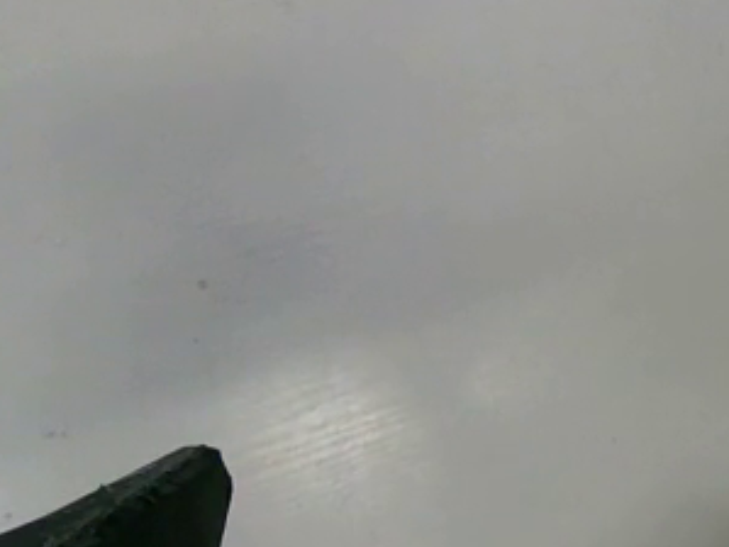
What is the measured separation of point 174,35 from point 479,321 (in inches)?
7.14

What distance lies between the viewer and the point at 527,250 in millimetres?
458

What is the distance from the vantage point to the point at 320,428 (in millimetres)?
422

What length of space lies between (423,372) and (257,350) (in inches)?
3.20

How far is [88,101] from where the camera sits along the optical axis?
36.1 cm

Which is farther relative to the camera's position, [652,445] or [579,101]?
[652,445]

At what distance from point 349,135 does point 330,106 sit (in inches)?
0.56

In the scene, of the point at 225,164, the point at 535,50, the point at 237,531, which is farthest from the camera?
the point at 535,50

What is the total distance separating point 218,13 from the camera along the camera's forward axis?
0.376 meters

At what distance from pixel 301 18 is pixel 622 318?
0.225m

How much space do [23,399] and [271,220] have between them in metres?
0.113

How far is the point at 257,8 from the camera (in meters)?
0.382

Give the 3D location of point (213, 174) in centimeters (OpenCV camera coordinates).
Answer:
(-5.6, -3.7, 38.5)

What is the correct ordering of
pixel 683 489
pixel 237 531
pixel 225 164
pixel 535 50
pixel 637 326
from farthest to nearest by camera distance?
pixel 683 489 > pixel 637 326 > pixel 535 50 > pixel 237 531 > pixel 225 164

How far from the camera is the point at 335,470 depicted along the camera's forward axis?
0.428m

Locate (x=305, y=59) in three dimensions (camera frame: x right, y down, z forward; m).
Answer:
(-0.021, -0.083, 0.394)

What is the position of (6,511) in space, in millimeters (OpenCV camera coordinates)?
(-130, 88, 369)

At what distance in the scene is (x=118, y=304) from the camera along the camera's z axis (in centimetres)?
37.5

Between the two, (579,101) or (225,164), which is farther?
(579,101)

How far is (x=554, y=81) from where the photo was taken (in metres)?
0.450

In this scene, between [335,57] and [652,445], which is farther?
[652,445]

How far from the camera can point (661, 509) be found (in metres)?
0.533

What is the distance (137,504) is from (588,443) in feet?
1.338
